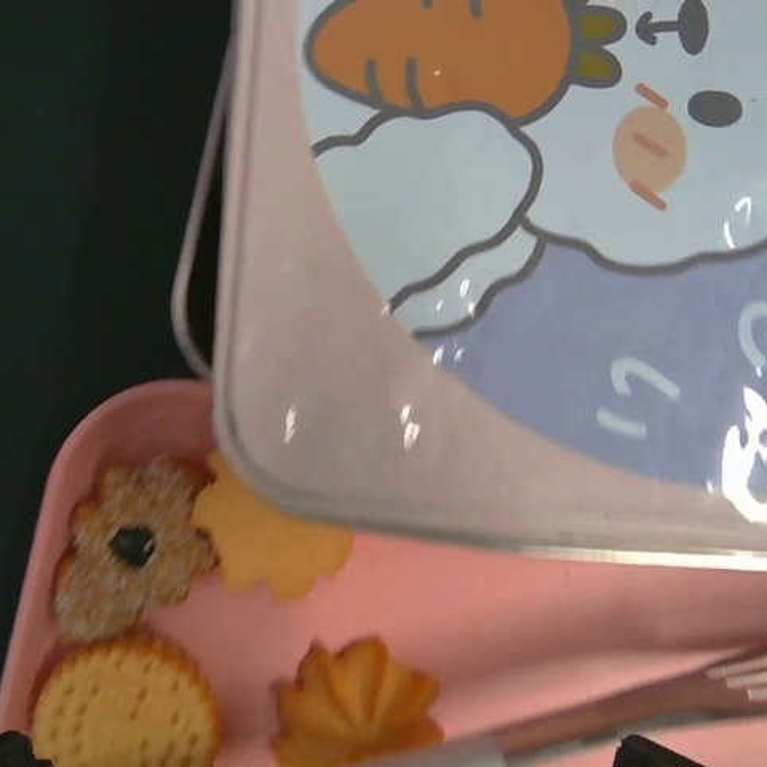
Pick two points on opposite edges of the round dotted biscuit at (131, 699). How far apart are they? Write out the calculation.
Physical span: about 4.6 cm
Opposite edges: (37, 699), (214, 699)
Span in pixels = 214 - 37 = 177 px
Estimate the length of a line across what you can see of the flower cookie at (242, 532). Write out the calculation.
Physical span: about 3.5 cm
Opposite edges: (195, 504), (317, 576)
Span in pixels = sqrt((317 - 195)^2 + (576 - 504)^2) = 142 px
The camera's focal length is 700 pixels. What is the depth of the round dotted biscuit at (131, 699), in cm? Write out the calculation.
Distance from the camera = focal length * physical span / span in pixels = 700 * 4.6 / 177 = 18.2 cm
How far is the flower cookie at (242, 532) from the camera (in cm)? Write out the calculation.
Distance from the camera = focal length * physical span / span in pixels = 700 * 3.5 / 142 = 17.3 cm
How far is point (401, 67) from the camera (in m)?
0.12
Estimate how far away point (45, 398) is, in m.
0.19
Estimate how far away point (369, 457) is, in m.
0.12
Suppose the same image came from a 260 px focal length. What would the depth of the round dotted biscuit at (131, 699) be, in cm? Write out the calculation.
Distance from the camera = focal length * physical span / span in pixels = 260 * 4.6 / 177 = 6.8 cm
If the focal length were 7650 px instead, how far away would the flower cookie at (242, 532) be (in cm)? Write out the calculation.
Distance from the camera = focal length * physical span / span in pixels = 7650 * 3.5 / 142 = 188.6 cm
